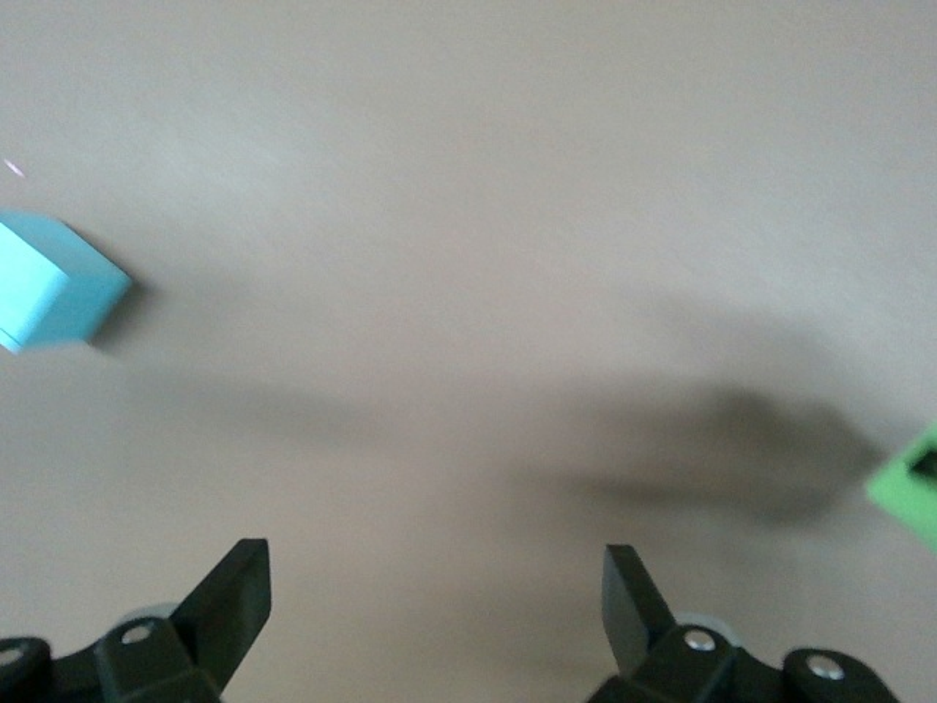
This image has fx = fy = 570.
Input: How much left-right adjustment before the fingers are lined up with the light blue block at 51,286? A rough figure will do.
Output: Left: 24 centimetres
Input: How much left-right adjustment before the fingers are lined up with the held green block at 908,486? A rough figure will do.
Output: Right: 21 centimetres
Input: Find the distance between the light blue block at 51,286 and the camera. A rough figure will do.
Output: Approx. 33 centimetres
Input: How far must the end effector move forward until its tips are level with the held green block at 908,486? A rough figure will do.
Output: Approx. 9 centimetres
